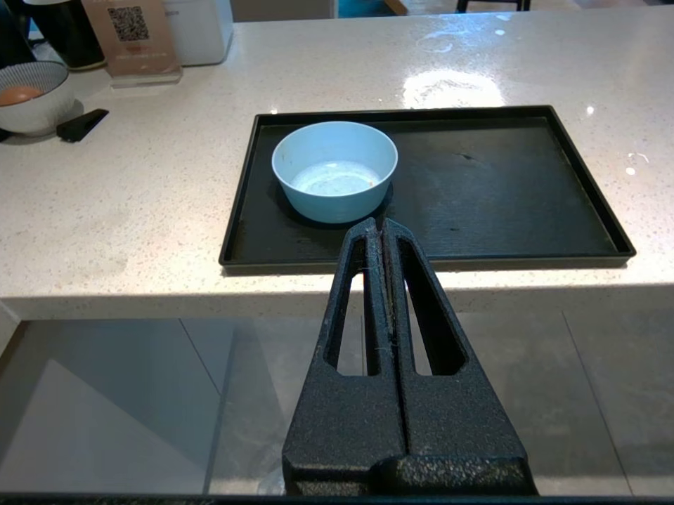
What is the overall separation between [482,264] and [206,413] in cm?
79.7

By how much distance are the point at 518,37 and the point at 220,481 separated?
109.2 cm

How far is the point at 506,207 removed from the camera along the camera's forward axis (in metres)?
0.450

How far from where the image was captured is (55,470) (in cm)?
50.0

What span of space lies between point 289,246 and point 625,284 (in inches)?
11.74

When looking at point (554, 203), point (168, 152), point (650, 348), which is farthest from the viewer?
point (650, 348)

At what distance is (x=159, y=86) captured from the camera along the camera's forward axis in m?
0.651

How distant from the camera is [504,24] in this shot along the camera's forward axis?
2.492 ft

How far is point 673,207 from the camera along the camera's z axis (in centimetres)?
45.3

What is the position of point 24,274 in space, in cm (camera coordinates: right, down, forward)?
(-28.9, 2.1, 41.8)

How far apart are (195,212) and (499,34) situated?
57.7 centimetres

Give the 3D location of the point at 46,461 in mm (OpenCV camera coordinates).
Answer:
(-315, 226, 485)

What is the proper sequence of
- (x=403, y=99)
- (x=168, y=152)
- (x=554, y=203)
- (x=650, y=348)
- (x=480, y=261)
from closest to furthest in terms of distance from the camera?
(x=480, y=261) → (x=554, y=203) → (x=168, y=152) → (x=403, y=99) → (x=650, y=348)

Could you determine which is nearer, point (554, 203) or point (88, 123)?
point (554, 203)

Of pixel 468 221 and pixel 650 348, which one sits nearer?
pixel 468 221

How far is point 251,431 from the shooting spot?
112.2cm

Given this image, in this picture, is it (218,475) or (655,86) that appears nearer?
(655,86)

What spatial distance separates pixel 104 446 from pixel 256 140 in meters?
0.447

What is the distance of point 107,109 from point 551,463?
1146 mm

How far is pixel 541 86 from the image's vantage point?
62.1 centimetres

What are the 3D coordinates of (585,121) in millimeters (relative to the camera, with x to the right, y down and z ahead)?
(305, -161, 560)

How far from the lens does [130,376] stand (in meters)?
0.665

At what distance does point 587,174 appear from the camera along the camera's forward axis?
1.516ft
